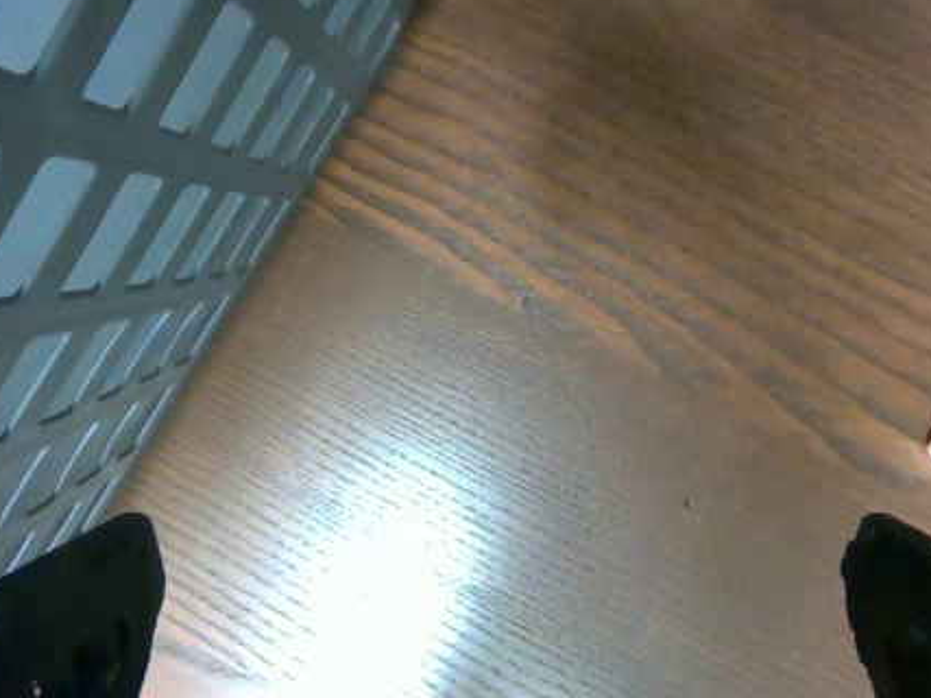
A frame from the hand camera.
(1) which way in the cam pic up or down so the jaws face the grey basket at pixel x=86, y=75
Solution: Up.
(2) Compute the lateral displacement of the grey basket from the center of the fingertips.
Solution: 6.6 centimeters to the left.
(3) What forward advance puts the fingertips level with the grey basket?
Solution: Around 4.9 centimeters.
